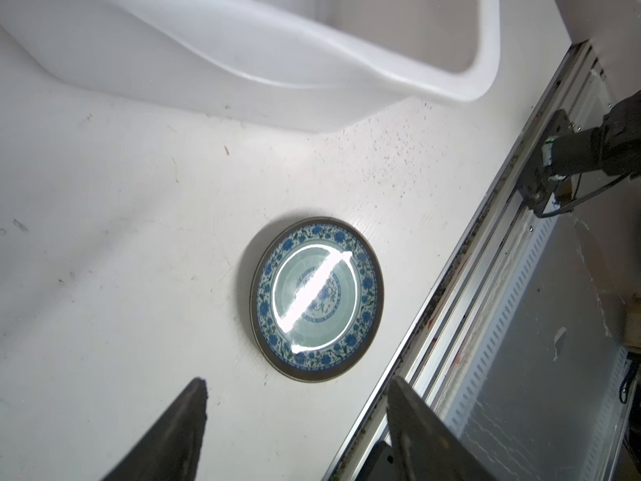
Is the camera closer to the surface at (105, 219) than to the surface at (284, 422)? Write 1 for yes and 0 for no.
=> 1
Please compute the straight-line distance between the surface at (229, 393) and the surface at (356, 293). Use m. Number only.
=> 0.157
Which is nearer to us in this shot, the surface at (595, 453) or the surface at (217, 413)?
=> surface at (217, 413)
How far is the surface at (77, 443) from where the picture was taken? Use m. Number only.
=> 0.187
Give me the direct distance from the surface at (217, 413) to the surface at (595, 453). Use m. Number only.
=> 0.724
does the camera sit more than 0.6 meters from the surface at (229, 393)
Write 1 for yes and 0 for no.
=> 0
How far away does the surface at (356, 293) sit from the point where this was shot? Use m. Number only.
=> 0.306
